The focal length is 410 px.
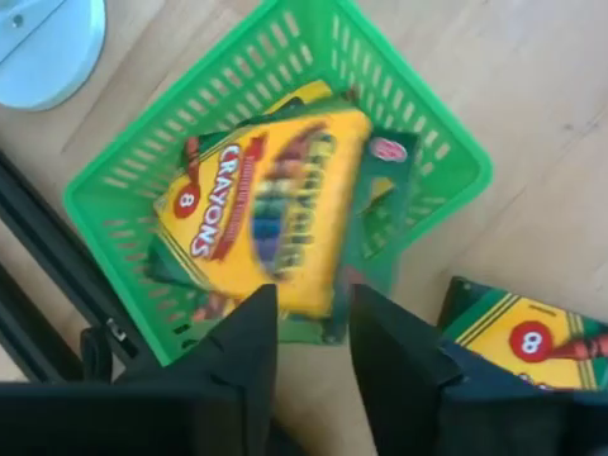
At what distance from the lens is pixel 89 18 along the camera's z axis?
240mm

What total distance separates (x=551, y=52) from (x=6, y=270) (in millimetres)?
342

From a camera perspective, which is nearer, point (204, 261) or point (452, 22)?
point (204, 261)

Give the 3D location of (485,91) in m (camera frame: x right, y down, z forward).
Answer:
(0.090, -0.067, 0.210)

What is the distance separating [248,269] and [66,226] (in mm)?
163

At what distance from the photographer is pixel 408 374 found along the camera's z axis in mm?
69

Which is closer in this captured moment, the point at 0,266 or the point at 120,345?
the point at 120,345

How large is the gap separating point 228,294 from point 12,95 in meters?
0.215

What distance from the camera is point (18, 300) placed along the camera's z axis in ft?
0.823

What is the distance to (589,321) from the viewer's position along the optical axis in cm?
19.0

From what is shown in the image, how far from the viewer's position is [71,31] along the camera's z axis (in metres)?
0.242

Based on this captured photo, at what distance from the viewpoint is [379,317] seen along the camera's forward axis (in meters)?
0.085

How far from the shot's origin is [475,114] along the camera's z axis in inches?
8.29

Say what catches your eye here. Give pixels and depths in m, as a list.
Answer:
- green basket [137, 190]: 0.214 m

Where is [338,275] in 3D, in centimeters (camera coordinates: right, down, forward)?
(1.2, 1.6, 14.3)

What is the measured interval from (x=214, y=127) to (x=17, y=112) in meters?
0.154

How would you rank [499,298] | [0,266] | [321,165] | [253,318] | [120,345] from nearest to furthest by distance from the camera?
1. [253,318]
2. [321,165]
3. [499,298]
4. [120,345]
5. [0,266]

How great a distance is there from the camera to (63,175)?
25.1 cm
